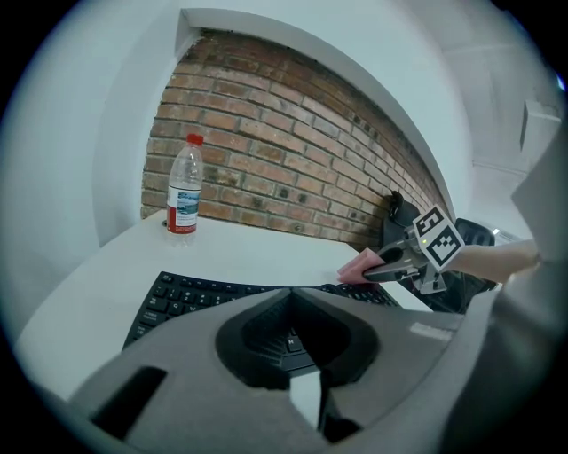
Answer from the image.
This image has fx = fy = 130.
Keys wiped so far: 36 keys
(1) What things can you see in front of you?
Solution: I can see a bottle with a red cap, a black keyboard, a white table, a brick wall, and another gripper holding something pink.
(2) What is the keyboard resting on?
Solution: The keyboard is on the white table.
(3) Is it the cloth at [360, 263] or point [224, 230] that's farther from the camera?
Solution: As for the cloth at [360, 263] and point [224, 230], the farther away is point [224, 230].
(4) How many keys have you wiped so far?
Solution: 36 keys
(5) At what distance from the camera does the keyboard at [192, 292] appear?
Solution: Along the camera's viewing axis, the keyboard at [192, 292] is 13.5 cm out.
(6) For this image, determine the depth of the bottle at [184, 195].
Solution: The bottle at [184, 195] is at a depth of 20.6 cm.
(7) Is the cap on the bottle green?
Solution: No, the cap is red.
